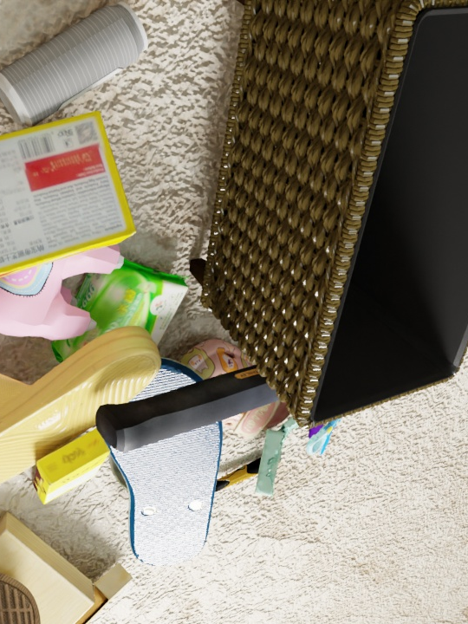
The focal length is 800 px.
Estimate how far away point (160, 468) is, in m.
0.776
